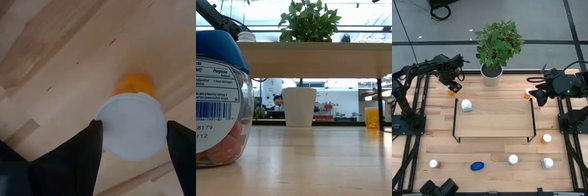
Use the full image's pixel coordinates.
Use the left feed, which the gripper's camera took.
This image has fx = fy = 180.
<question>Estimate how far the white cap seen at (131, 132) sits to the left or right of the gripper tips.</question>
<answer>Maybe 0.4cm to the left.</answer>
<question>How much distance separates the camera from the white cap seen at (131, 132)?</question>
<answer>10.4cm or so.</answer>
